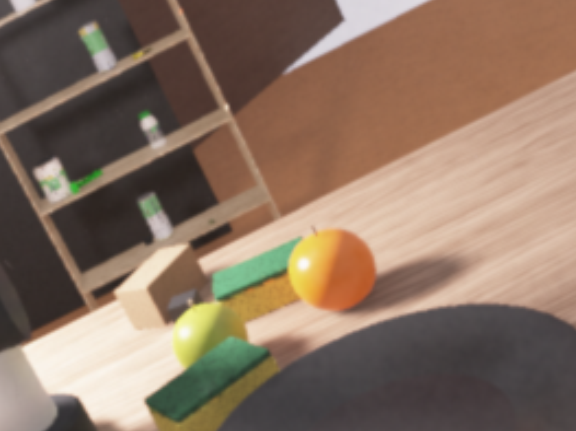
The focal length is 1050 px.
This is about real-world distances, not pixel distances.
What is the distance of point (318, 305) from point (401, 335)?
0.112 m

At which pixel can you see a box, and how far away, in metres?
(160, 285), 0.999 metres

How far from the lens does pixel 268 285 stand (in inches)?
36.21

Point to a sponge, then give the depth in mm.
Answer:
(209, 392), 754 mm

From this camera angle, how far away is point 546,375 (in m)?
0.659

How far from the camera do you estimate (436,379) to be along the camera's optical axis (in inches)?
28.27

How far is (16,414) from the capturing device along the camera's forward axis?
800 millimetres

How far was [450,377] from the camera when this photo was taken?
2.343ft

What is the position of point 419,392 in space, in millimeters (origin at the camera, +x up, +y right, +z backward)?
(-116, 83, -712)

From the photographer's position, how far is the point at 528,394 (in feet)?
2.154

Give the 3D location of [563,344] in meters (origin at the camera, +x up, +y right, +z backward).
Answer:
(-0.077, 0.162, -0.667)

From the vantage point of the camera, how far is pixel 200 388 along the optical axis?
2.511ft

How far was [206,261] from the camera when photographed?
1.113 m
